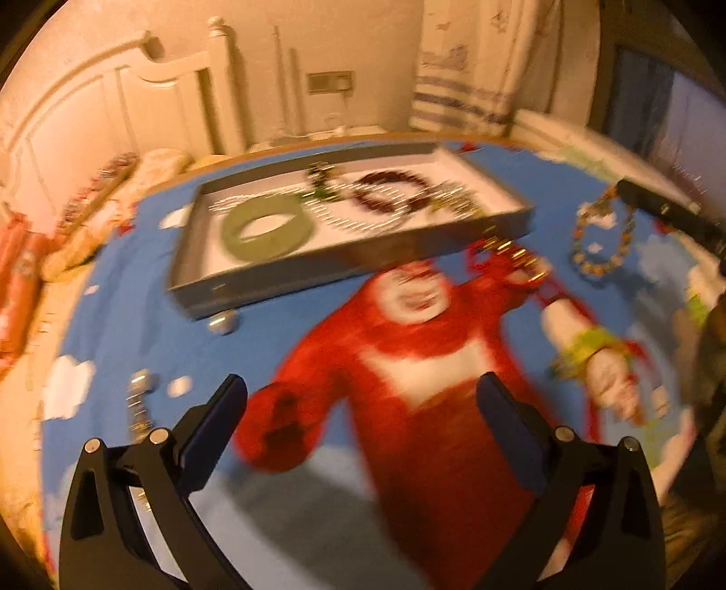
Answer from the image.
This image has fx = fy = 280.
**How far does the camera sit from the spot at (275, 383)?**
142 mm

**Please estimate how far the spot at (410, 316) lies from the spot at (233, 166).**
328 mm

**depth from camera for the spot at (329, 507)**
100 mm

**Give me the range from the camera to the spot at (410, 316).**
168 mm

